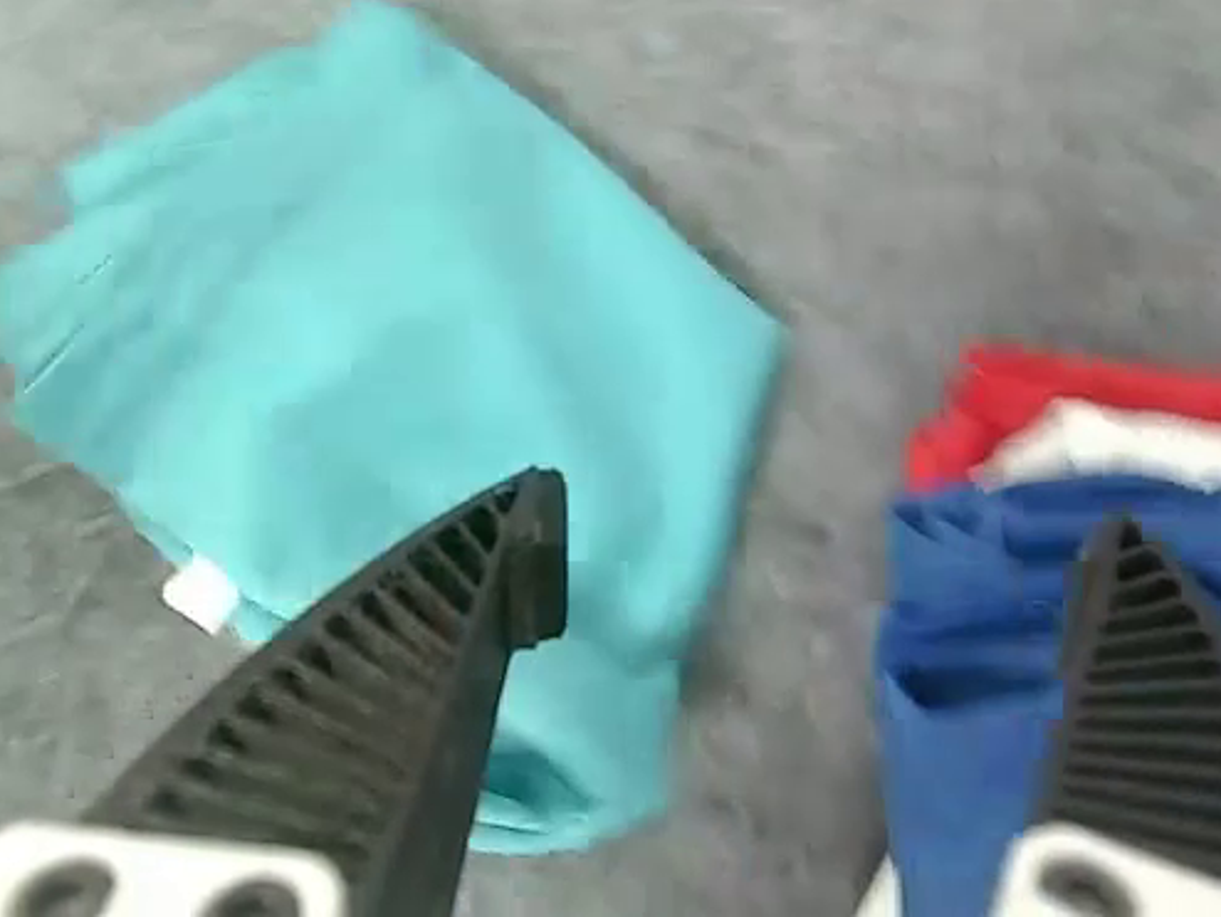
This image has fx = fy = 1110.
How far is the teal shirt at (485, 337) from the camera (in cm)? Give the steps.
True size ~ 15.1 cm
Opposite edges: (243, 638), (617, 174)
Apparent size = sqrt((617 - 243)**2 + (638 - 174)**2) = 596 px
Distance = focal length * true size / apparent size = 1110 * 15.1 / 596 = 28.1 cm
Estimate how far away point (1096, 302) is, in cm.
31.0
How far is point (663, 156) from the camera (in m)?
0.304
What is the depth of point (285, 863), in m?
0.073
